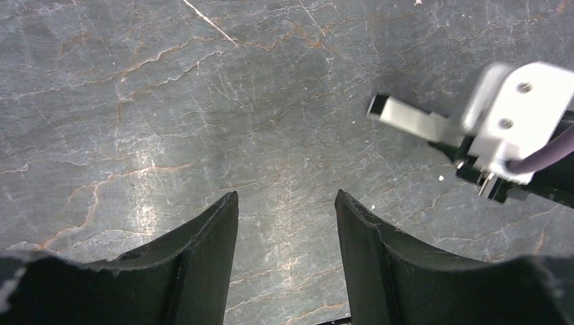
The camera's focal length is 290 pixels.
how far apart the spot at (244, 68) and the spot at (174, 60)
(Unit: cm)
6.0 centimeters
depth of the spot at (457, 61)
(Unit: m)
0.344 meters
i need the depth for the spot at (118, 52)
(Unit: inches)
9.5 inches
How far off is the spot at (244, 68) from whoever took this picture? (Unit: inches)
10.7 inches
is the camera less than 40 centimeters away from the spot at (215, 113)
Yes
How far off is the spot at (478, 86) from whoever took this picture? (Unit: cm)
15.4 centimeters
